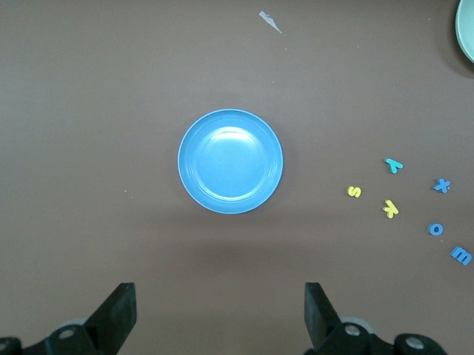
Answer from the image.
Q1. I'm curious how wide the blue plate at (229,155) is.
(1) 0.090 metres
(2) 0.019 metres
(3) 0.196 metres
(4) 0.042 metres
A1. 3

